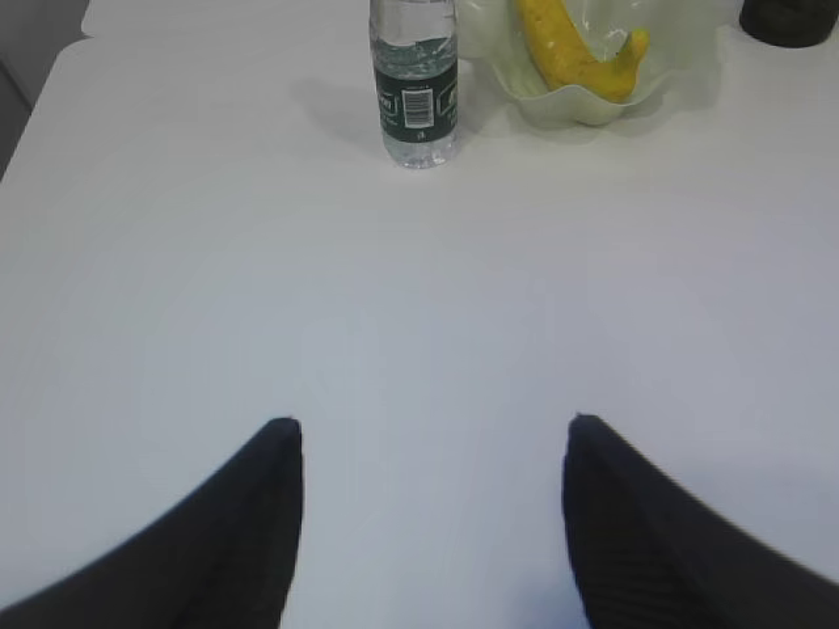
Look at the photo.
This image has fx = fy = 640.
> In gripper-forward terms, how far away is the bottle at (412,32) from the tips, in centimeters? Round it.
34 centimeters
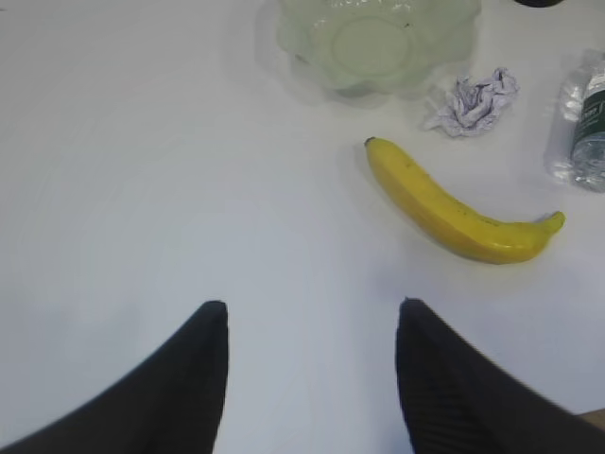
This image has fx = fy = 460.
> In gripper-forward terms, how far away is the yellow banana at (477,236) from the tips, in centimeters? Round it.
27 centimeters
